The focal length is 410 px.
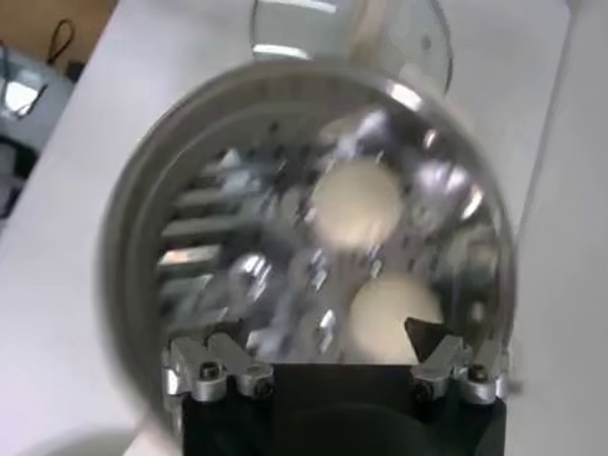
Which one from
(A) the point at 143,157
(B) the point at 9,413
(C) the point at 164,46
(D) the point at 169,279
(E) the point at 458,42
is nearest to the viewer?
(A) the point at 143,157

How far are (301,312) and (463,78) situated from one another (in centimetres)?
43.6

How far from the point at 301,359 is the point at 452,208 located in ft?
0.60

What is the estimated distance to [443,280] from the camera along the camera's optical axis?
35.7 centimetres

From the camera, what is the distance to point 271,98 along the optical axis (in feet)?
1.08

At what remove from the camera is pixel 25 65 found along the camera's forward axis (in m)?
0.96

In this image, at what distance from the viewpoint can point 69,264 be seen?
43.9 cm

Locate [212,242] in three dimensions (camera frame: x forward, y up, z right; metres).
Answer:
(0.332, -0.012, -0.075)

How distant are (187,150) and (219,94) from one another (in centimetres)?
6.1

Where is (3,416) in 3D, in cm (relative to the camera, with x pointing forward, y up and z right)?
(40.8, -19.0, -30.2)

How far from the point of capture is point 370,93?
0.32m

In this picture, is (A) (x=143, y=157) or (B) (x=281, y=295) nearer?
(A) (x=143, y=157)

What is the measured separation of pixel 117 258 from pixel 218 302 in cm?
9.3

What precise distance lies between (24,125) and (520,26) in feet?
3.36

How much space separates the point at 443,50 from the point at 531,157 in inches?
7.95

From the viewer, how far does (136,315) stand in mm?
283

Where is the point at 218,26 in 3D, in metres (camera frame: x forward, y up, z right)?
(0.508, 0.251, -0.107)

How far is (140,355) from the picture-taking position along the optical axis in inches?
10.67

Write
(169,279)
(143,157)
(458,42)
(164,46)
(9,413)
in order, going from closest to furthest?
(143,157) → (169,279) → (9,413) → (164,46) → (458,42)

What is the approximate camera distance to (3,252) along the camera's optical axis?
0.43m

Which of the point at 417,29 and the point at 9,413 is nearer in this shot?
the point at 9,413

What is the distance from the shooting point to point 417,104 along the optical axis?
0.31 metres

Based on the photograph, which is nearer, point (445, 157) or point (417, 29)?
point (445, 157)
